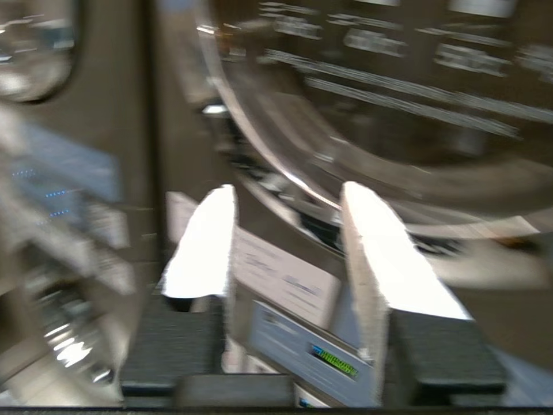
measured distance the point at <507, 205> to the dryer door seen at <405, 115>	4.8 inches.
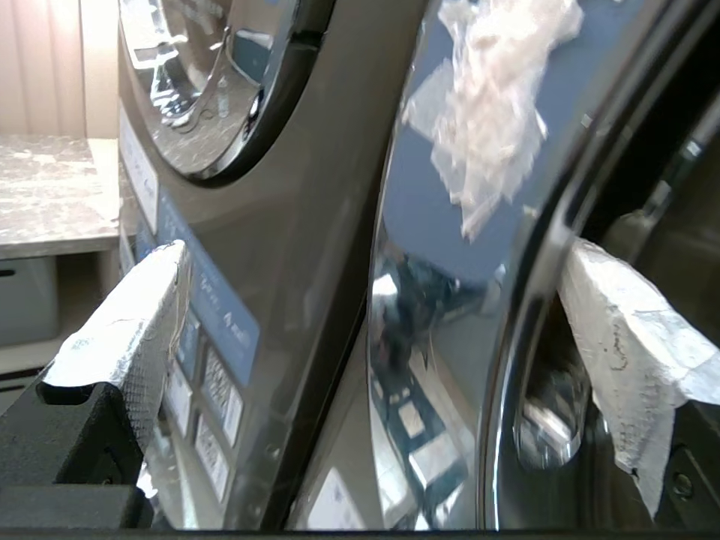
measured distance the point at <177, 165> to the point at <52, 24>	37.0 inches.
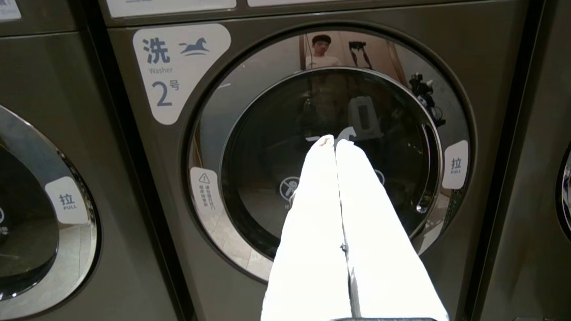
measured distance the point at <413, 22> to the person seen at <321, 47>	5.7 inches.
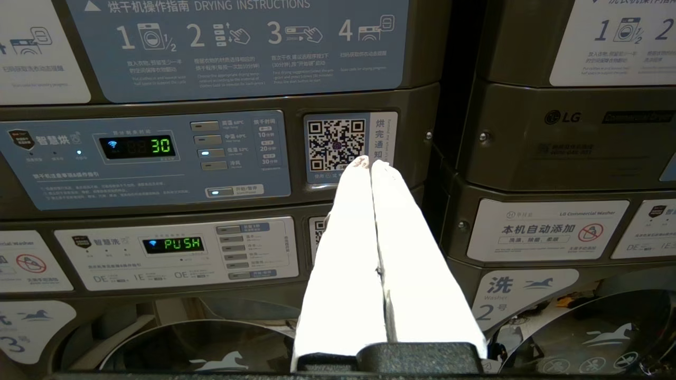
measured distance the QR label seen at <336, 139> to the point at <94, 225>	12.2 inches.
